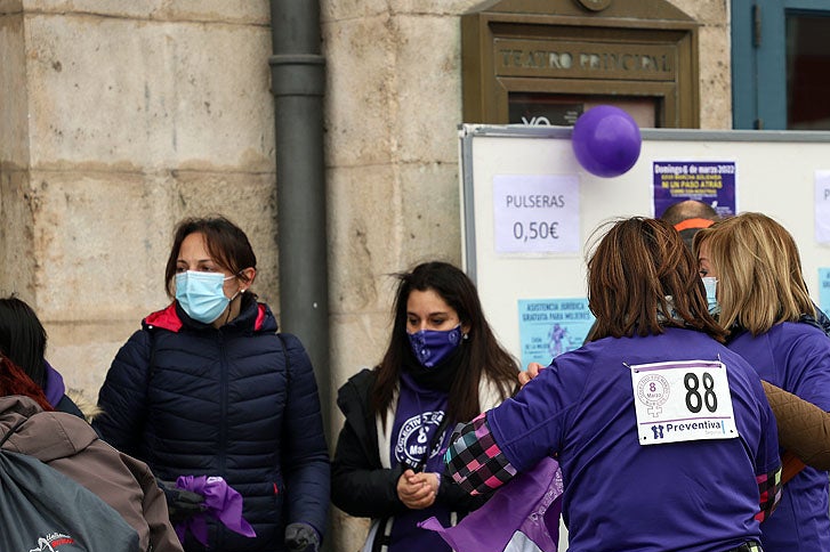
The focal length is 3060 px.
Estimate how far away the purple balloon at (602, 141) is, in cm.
983.8
